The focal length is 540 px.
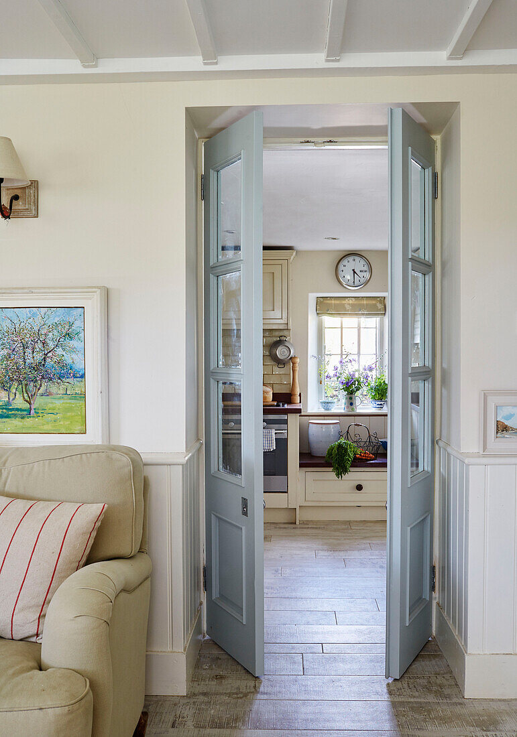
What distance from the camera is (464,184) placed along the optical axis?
2.24 m

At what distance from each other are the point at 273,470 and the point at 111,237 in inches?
109

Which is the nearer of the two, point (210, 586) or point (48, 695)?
point (48, 695)

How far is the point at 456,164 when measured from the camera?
2281 millimetres

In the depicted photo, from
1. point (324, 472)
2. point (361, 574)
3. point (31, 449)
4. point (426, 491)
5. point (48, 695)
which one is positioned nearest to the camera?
point (48, 695)

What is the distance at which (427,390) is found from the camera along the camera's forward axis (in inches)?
98.0

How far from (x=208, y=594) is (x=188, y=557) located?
1.21 ft

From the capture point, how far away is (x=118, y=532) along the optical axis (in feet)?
6.17

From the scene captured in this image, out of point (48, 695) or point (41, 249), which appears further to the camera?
point (41, 249)

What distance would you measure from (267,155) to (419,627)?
2503 mm

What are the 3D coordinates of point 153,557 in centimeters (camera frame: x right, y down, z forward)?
(-43, 78, 222)

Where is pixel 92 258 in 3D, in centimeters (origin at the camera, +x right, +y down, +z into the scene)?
(-70, -47, 228)

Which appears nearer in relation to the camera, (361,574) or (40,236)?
(40,236)

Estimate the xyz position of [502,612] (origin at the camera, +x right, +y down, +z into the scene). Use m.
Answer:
(0.99, 0.99, 2.20)

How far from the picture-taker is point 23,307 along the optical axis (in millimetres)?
2266

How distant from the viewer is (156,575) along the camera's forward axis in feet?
7.29

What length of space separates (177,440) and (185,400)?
17 centimetres

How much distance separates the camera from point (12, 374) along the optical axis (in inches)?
90.1

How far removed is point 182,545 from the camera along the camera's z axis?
2.23 metres

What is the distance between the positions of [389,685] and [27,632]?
151 centimetres

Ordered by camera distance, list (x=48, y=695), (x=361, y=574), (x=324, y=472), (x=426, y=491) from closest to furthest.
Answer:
(x=48, y=695) → (x=426, y=491) → (x=361, y=574) → (x=324, y=472)

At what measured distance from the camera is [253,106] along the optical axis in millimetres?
2258

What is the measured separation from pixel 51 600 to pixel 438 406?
1825mm
